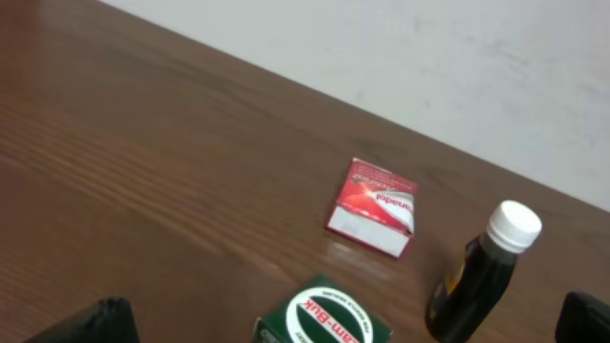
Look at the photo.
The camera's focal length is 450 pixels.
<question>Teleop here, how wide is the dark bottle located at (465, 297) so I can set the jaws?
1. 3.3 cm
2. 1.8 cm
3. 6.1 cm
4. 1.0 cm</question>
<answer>1</answer>
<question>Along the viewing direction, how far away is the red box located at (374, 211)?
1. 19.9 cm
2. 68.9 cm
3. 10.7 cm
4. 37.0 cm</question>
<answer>4</answer>
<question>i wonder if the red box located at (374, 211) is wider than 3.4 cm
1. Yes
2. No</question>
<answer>1</answer>
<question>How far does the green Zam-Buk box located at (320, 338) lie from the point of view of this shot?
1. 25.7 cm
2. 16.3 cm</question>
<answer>1</answer>
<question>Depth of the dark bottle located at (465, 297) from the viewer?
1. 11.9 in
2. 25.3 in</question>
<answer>1</answer>
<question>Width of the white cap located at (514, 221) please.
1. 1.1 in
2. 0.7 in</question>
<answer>1</answer>
